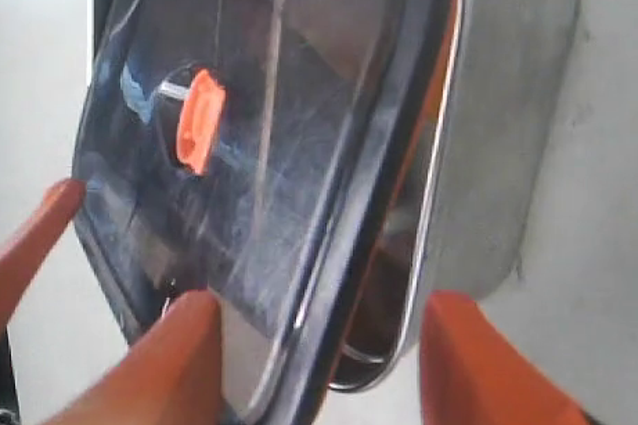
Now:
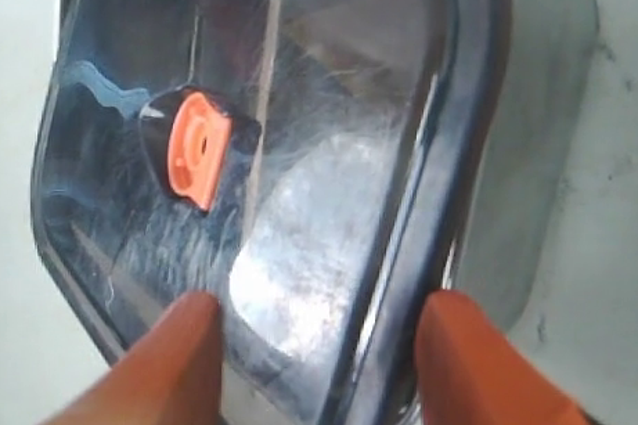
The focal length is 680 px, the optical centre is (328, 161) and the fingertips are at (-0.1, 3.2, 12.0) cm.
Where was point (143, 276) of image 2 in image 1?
[148, 235]
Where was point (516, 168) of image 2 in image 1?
[493, 139]
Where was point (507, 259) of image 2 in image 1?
[489, 217]
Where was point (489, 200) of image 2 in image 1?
[461, 170]
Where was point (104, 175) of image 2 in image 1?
[127, 150]
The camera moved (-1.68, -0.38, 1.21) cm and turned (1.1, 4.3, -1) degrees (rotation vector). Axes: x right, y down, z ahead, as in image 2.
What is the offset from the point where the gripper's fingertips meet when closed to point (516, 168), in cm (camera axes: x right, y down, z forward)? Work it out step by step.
Same point in image 1: (493, 139)
Lens distortion: small
Without the rotation = (493, 139) rotated by (-1.1, -4.3, 1) degrees = (440, 155)
Parallax in x = 440 - 516 = -76 px
Pixels from centre = 440 - 328 = 112 px
Depth = (focal length * move right - pixels from centre * move ahead) / parallax = (680 * (-1.68) - 112 * 1.21) / (-76) = (-1142.4 - 135.52) / (-76) = -1277.92 / (-76) = 16.8 cm
Right of the camera = (x - centre x) * depth / focal length = (516 - 328) * 16.8 / 680 = 4.6 cm
Down from the camera = (y - centre y) * depth / focal length = (168 - 161) * 16.8 / 680 = 0.2 cm
Offset = (right, down, depth) - fingertips = (4.6, 0.2, 16.8) - (-0.1, 3.2, 12.0) = (4.7, -3.0, 4.8) cm
Would closing now pinch that exact spot? no
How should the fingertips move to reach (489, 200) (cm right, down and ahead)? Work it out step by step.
Same point in image 1: (461, 170)
Lens distortion: small
Without the rotation = (461, 170) rotated by (-1.1, -4.3, 1) degrees = (408, 185)
Parallax in x = 408 - 489 = -81 px
Pixels from centre = 408 - 328 = 80 px
Depth = (focal length * move right - pixels from centre * move ahead) / parallax = (680 * (-1.68) - 80 * 1.21) / (-81) = (-1142.4 - 96.8) / (-81) = -1239.2 / (-81) = 15.3 cm
Right of the camera = (x - centre x) * depth / focal length = (489 - 328) * 15.3 / 680 = 3.6 cm
Down from the camera = (y - centre y) * depth / focal length = (200 - 161) * 15.3 / 680 = 0.9 cm
Offset = (right, down, depth) - fingertips = (3.6, 0.9, 15.3) - (-0.1, 3.2, 12.0) = (3.7, -2.3, 3.3) cm
Would closing now pinch that exact spot? no
